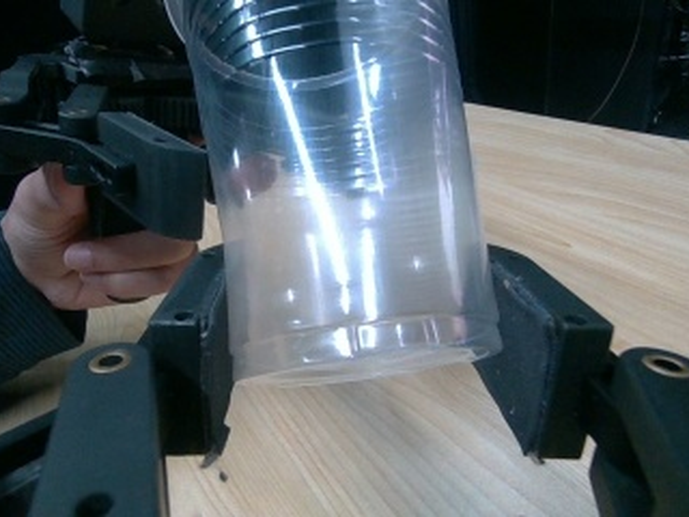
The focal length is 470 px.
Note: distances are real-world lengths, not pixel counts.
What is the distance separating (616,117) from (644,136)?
119.2cm

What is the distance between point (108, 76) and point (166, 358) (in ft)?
0.432

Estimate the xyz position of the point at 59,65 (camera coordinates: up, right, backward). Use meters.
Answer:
(0.070, -0.104, -0.162)

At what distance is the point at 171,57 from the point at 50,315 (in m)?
0.148

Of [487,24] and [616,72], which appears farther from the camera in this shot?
[487,24]

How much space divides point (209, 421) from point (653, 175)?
0.414 meters

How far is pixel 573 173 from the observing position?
0.408 metres

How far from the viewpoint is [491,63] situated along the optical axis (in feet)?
5.155

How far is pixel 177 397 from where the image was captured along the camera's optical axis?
0.252 ft

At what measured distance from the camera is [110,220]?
0.195m

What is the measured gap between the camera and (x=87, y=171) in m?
0.123

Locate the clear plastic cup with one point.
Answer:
(339, 203)

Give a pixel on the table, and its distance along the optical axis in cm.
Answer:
[629,203], 35.7 cm

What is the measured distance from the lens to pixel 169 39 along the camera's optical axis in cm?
19.0

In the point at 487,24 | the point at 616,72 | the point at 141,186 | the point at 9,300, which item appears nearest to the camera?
the point at 141,186

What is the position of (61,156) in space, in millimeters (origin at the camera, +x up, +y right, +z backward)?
(28, -79, -123)

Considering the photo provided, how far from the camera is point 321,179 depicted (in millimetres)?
77

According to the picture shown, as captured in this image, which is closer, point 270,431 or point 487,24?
point 270,431

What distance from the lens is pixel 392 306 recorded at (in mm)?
76
